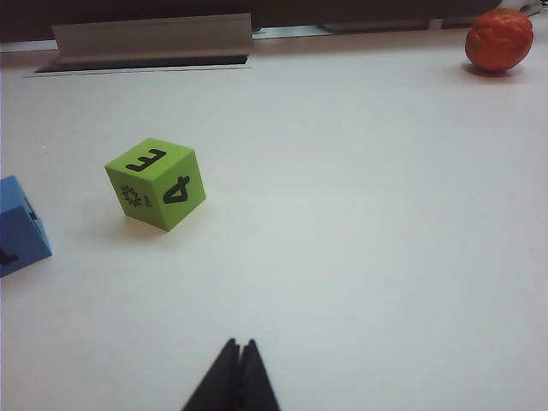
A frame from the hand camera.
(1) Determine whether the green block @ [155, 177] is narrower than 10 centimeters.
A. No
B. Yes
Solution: B
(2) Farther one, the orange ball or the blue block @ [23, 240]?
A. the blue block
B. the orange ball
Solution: B
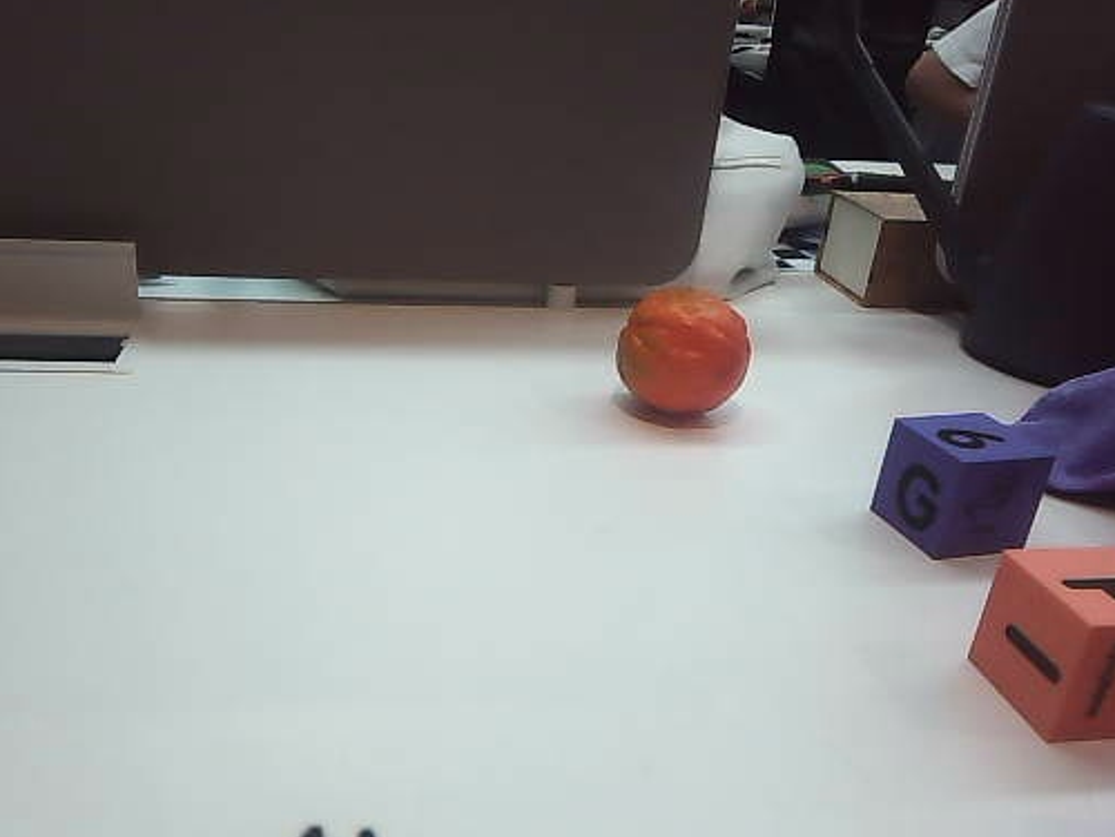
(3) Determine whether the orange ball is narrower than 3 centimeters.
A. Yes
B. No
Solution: B
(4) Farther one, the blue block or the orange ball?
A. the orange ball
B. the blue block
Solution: A
